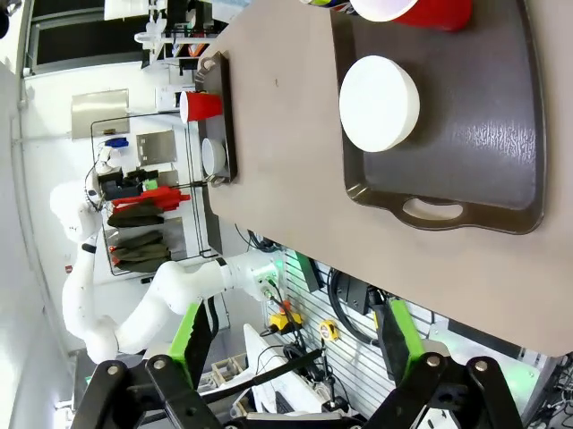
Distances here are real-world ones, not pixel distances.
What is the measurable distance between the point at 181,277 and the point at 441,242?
2.662 feet

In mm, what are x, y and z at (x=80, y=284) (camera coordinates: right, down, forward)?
(-618, 186, 801)

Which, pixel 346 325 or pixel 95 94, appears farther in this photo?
pixel 95 94

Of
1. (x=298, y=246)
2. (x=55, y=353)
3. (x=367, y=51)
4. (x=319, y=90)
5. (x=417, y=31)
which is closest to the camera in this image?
(x=417, y=31)

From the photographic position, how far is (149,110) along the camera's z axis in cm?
370.3

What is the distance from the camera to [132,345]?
87.8 centimetres

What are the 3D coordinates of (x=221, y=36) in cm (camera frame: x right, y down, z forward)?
(-20.1, -53.4, 81.8)

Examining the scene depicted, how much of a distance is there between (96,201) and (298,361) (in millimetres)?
707

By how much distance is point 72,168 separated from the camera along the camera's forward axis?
132.27 inches

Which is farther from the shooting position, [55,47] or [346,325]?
[55,47]

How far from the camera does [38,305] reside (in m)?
3.22

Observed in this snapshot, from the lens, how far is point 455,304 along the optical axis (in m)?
0.36

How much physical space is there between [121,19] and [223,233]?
3273 mm

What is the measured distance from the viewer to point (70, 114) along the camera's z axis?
3181 mm

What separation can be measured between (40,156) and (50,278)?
161.5cm

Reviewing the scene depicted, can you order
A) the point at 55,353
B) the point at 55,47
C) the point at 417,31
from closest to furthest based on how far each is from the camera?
the point at 417,31 < the point at 55,47 < the point at 55,353

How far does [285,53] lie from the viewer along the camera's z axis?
0.58 metres

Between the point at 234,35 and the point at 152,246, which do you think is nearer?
the point at 234,35

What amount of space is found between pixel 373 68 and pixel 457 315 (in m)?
0.31

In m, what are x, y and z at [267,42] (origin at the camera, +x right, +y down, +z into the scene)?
(-0.051, -0.384, 0.624)

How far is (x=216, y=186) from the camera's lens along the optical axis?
101.5 centimetres

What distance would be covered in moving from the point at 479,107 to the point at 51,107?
434.4 cm

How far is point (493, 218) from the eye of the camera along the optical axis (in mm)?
284
